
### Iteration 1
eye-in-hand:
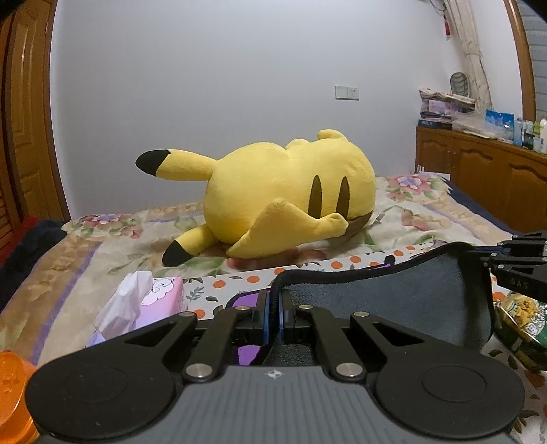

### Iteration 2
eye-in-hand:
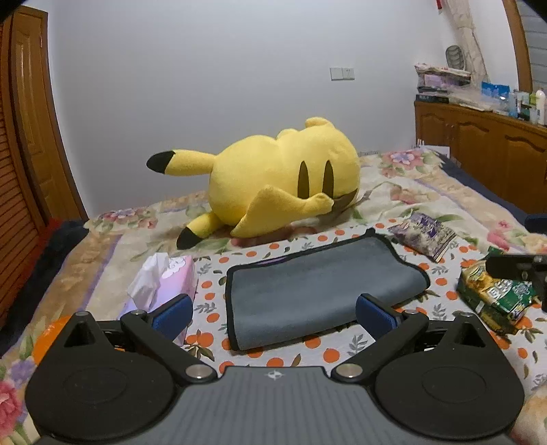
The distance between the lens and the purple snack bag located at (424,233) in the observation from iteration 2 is 42.8 cm.
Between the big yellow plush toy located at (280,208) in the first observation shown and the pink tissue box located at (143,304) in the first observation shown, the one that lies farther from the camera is the big yellow plush toy.
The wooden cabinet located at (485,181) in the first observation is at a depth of 106.4 cm.
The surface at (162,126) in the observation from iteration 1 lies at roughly 131.4 cm from the camera.
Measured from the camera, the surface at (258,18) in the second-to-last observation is 112.9 cm away.
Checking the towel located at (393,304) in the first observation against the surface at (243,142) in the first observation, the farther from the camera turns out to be the surface at (243,142) in the first observation.
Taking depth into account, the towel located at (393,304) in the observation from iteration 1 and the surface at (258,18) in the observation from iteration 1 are 169.0 cm apart.
